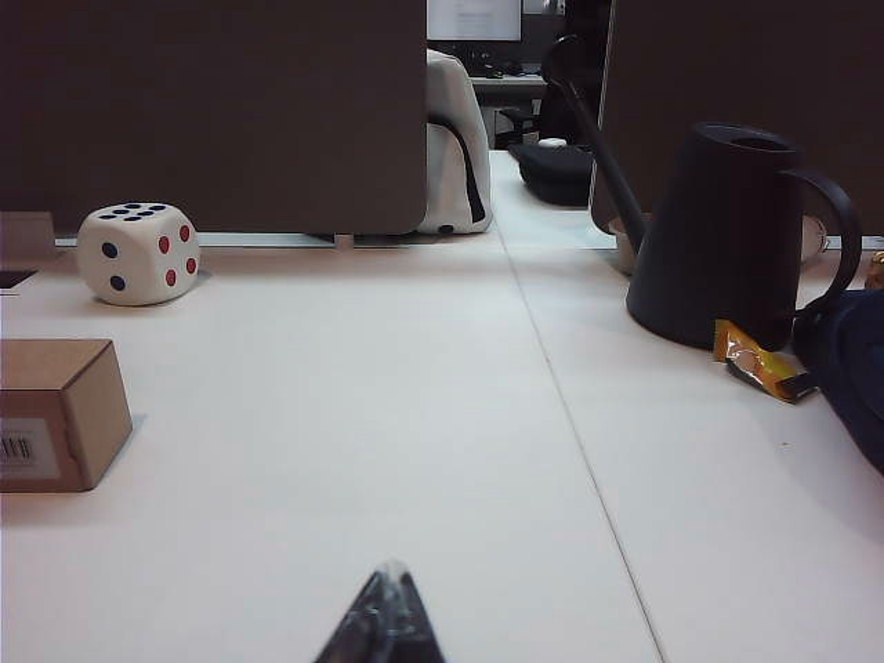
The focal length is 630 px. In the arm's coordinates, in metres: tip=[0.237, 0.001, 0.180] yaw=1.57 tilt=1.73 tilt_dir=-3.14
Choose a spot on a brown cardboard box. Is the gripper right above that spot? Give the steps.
Brown cardboard box: at (65, 421)
Going straight down, the gripper lands: below the image
Offset right in the image ≈ -0.204 m
Offset up in the image ≈ 0.219 m
Image right, in the arm's axes = (cos(yaw), sin(yaw)) = (cos(1.57), sin(1.57)) = (0.001, 1.000)
Image up, in the arm's axes = (-sin(yaw), cos(yaw)) = (-1.000, 0.001)
Move = offset right × image right + offset up × image up = -0.204 × (0.001, 1.000) + 0.219 × (-1.000, 0.001) = (-0.219, -0.204) m
Goal = tip + move = (0.237, 0.001) + (-0.219, -0.204) = (0.018, -0.203) m
Length of the move = √((-0.219)² + (-0.204)²) = 0.299 m
Lined up (within 0.02 m)? 0.299 ≥ 0.02, so no
